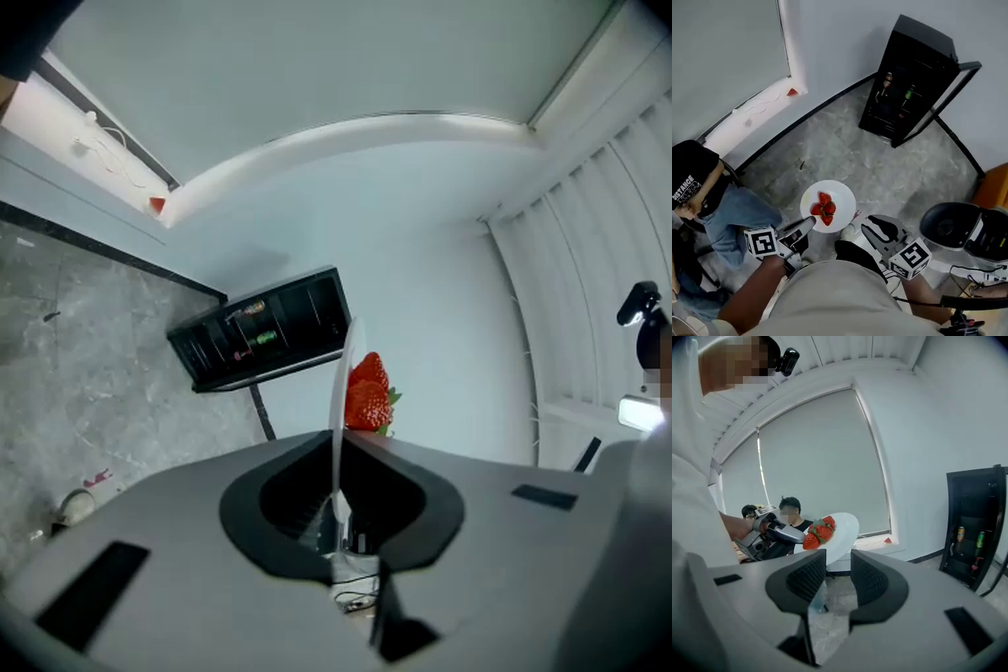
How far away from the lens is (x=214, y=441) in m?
1.109

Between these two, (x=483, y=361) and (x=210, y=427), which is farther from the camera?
(x=483, y=361)

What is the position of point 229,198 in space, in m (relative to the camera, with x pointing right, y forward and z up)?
(-0.473, 0.711, 0.606)

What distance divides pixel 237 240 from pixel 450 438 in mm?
2431

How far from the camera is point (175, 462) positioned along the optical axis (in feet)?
2.501

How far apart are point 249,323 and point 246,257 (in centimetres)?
46.7

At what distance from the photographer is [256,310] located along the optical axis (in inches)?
46.09

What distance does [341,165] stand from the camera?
72.8 cm

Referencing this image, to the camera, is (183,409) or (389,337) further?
(389,337)

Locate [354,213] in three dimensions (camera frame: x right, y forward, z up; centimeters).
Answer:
(11.9, 113.2, 77.7)

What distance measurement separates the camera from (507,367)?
1.686m

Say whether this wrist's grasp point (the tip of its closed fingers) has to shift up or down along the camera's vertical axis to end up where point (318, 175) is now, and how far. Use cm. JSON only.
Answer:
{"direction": "up", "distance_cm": 78.1}

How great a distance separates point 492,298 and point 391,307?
3.653 ft

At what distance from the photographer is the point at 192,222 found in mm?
744

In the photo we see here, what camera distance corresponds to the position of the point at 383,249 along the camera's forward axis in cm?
171.0

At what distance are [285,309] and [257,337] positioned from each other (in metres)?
0.254

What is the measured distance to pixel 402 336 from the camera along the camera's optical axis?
5.601 feet

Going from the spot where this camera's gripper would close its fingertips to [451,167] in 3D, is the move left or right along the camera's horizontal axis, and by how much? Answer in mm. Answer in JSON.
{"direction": "right", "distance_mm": 650}

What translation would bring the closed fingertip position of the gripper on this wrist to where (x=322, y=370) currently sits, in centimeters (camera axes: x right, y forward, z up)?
(-13.0, 160.8, -25.3)

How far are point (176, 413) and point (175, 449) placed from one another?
0.674 feet

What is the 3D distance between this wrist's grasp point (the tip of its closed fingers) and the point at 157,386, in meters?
1.224

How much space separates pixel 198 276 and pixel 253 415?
1275 mm

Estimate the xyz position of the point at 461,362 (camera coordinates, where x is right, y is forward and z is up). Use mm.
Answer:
(1193, 1693, -257)

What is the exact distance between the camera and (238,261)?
1258mm

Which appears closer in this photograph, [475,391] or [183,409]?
[183,409]
